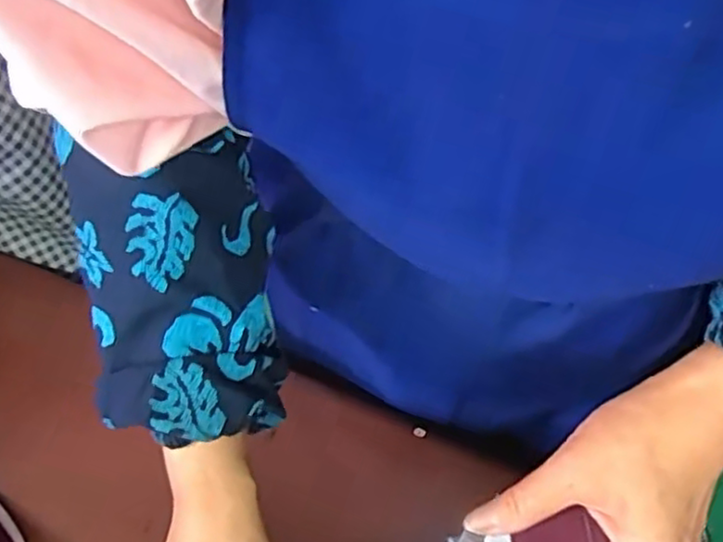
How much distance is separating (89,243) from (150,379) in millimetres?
76

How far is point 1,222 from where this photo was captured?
61.3 cm

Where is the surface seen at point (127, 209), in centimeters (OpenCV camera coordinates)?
(-11.4, -3.0, 33.2)

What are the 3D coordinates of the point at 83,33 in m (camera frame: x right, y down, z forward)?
(-0.089, -0.075, 0.222)

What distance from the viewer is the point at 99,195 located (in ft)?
1.097

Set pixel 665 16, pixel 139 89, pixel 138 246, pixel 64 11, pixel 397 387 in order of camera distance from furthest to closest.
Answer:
1. pixel 397 387
2. pixel 138 246
3. pixel 139 89
4. pixel 64 11
5. pixel 665 16

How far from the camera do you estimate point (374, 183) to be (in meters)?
0.272

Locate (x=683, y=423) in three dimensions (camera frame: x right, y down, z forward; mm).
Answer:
(148, 72, 344)

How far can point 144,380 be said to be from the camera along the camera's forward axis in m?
0.341

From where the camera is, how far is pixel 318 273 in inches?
17.68

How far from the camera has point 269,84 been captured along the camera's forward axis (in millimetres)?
233

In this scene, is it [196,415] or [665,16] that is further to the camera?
[196,415]

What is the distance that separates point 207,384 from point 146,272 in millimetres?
63

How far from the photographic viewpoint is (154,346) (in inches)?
13.57

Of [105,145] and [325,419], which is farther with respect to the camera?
[325,419]

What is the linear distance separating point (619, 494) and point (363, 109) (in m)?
0.225

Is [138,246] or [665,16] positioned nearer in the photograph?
[665,16]

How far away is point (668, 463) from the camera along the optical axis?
1.115ft

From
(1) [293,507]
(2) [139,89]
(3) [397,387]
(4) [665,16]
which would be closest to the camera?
(4) [665,16]

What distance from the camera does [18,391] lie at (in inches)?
22.75

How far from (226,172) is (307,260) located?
111 mm

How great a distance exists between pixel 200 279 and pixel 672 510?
0.809 feet

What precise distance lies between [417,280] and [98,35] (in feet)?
0.750
